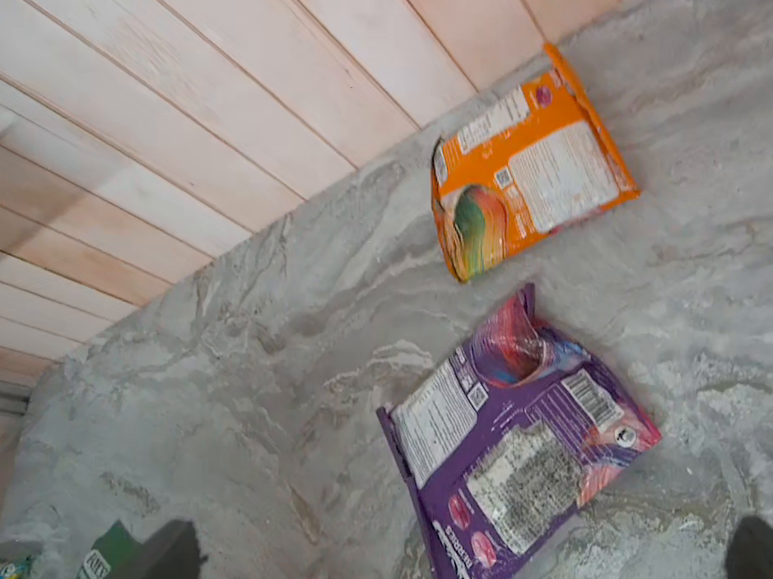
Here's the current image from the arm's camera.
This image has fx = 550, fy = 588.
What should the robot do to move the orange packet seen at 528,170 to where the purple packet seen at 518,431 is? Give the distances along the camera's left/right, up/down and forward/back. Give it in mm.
Left: 15 millimeters, down: 151 millimeters, back: 71 millimeters
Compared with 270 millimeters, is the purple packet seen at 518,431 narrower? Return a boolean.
True
